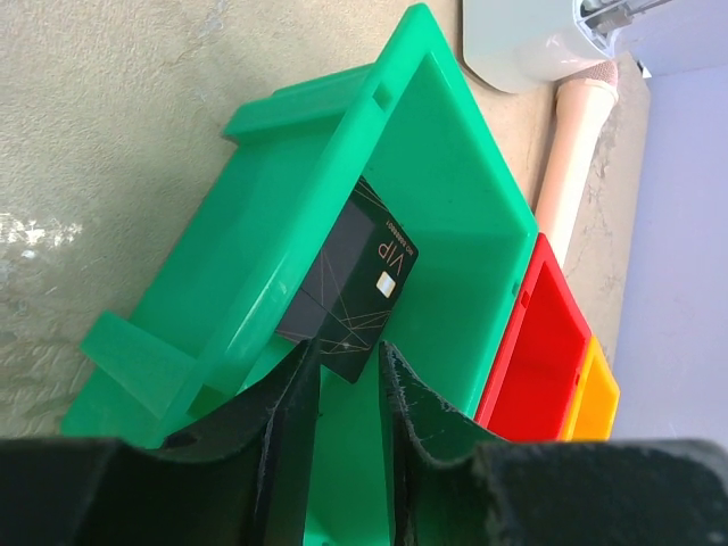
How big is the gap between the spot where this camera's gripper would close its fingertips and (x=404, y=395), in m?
0.06

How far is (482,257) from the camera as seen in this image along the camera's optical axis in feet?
0.68

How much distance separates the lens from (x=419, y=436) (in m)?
0.07

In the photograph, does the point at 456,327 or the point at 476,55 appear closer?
the point at 456,327

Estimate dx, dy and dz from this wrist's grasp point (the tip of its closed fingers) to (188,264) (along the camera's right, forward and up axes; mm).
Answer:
(-54, 1, 29)

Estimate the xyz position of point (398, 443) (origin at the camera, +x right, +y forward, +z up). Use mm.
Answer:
(5, 75, -28)

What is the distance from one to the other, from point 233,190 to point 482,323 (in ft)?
0.37

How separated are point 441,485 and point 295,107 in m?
0.13

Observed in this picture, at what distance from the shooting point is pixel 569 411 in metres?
0.28

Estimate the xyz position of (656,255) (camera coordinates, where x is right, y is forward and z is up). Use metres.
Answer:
(0.425, 0.654, 0.032)

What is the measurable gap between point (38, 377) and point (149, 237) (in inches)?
2.18

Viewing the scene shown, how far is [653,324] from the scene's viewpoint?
0.65m

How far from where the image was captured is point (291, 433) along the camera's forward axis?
0.09 meters

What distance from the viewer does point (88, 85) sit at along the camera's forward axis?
0.14m

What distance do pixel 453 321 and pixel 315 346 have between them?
0.08 m

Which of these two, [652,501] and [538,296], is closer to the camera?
[652,501]

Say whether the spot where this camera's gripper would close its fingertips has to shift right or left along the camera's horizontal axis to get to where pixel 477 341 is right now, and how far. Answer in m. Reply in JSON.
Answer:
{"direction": "right", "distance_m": 0.053}

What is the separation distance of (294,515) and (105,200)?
11.5 cm

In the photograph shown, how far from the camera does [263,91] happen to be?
7.20 inches

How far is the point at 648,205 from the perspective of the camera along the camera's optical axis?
667mm

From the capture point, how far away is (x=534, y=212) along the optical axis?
1.279ft

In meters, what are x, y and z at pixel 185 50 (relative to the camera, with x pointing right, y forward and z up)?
(-0.067, 0.159, 0.082)

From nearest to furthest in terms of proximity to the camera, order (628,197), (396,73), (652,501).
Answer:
(652,501), (396,73), (628,197)

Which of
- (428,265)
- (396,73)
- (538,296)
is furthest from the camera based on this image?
(538,296)

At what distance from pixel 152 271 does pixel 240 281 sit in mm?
56

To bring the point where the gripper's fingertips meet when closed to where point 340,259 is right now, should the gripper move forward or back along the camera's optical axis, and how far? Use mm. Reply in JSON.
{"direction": "forward", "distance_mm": 39}

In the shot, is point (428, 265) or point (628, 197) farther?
point (628, 197)
